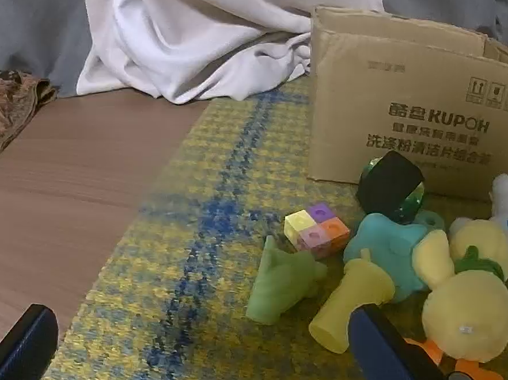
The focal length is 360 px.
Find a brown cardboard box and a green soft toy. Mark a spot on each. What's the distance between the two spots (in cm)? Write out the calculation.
Brown cardboard box: pixel (427, 104), depth ≈ 25.2 cm
Green soft toy: pixel (281, 281), depth ≈ 21.0 cm
Offset across the image ≈ 19.7 cm
Depth offset = 25.2 - 21.0 = 4.2 cm
Total distance = sqrt(offset across the image^2 + depth offset^2) = sqrt(19.7^2 + 4.2^2) = 20.1 cm
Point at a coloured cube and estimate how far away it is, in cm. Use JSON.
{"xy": [316, 231], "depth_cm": 27.1}
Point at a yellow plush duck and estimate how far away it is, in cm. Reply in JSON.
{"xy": [472, 310], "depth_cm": 16.5}
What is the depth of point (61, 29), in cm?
63.0
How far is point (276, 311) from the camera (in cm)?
21.8
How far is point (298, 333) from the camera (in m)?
0.226
